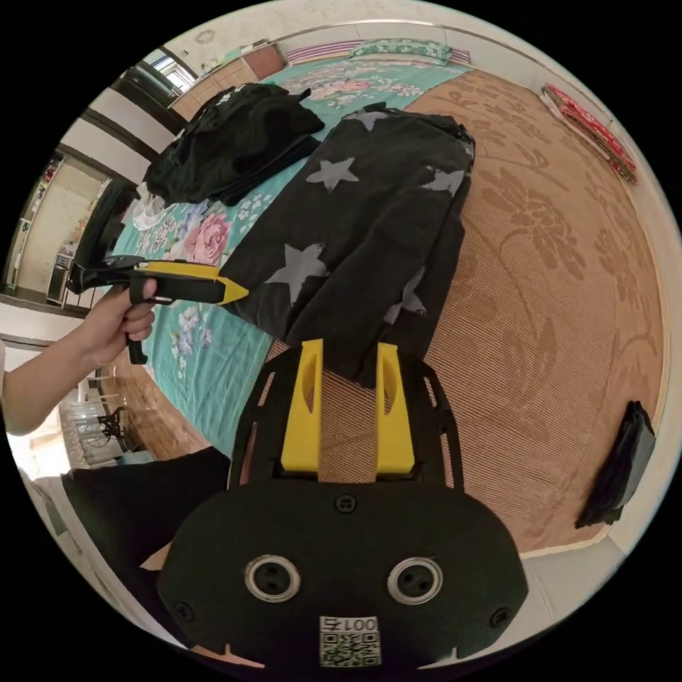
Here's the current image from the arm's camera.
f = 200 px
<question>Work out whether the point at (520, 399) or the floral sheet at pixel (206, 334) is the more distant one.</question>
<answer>the floral sheet at pixel (206, 334)</answer>
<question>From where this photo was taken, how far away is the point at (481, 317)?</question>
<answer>approx. 8.0 inches</answer>
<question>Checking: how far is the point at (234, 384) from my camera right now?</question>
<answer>approx. 10.1 inches</answer>
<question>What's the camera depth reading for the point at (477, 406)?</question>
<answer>approx. 7.7 inches</answer>
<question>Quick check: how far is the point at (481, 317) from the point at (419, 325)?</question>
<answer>approx. 3.3 inches</answer>
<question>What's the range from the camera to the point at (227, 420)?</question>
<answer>approx. 10.0 inches</answer>
